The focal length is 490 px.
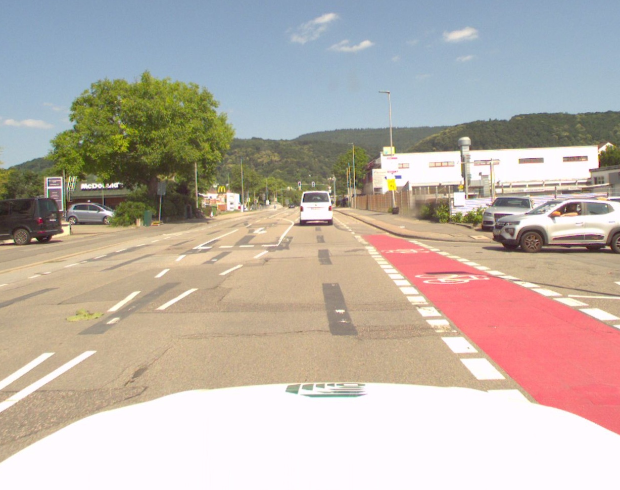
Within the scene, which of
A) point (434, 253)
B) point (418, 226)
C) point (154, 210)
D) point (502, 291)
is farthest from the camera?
point (154, 210)

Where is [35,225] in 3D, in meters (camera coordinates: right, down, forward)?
(-11.48, -0.86, 20.72)

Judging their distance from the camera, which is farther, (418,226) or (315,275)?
(418,226)

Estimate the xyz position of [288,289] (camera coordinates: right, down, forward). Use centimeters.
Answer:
(-36, 71, 831)

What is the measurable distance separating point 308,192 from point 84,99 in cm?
2100

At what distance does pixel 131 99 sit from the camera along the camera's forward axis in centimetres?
3326

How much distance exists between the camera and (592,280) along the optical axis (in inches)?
322

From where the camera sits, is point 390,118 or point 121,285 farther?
point 390,118

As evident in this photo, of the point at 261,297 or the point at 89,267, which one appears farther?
the point at 89,267

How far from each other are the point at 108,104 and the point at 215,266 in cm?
2955

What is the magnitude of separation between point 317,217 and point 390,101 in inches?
550

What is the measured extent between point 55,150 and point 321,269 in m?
33.8

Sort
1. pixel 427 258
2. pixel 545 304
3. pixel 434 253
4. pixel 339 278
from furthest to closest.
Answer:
pixel 434 253, pixel 427 258, pixel 339 278, pixel 545 304

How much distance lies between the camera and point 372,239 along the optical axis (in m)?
17.8

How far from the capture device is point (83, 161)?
35.8 m

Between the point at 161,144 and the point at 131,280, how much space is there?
29467 millimetres

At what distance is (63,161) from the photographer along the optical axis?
3509 cm

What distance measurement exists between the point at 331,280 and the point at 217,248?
861 centimetres

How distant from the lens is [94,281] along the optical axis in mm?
10490

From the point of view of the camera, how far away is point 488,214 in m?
18.2

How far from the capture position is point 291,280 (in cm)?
907

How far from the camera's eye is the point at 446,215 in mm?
22682

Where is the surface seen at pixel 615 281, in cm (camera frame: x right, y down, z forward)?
(493, 57, 790)
